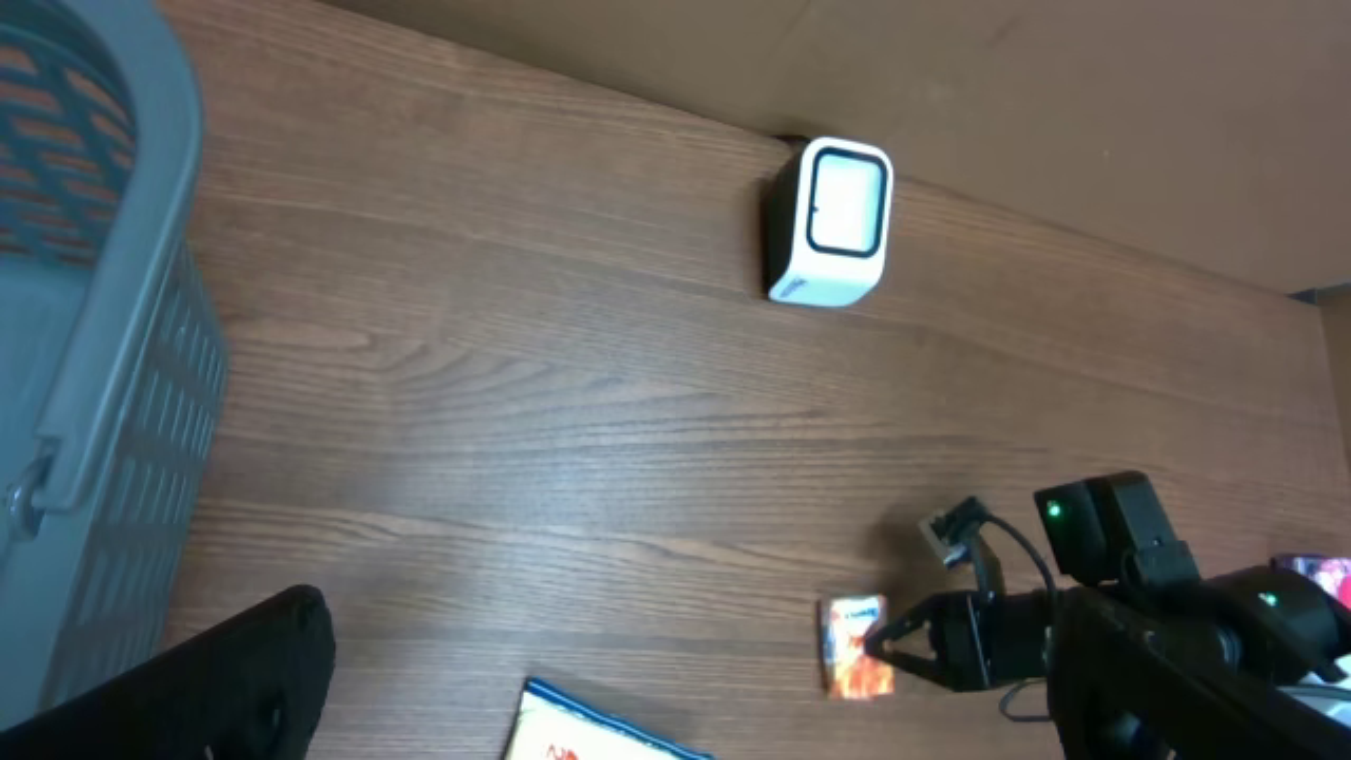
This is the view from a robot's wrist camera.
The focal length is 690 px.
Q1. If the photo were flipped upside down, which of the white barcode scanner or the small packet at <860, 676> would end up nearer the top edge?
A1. The small packet.

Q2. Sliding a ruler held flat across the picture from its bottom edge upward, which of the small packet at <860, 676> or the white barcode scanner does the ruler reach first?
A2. The small packet.

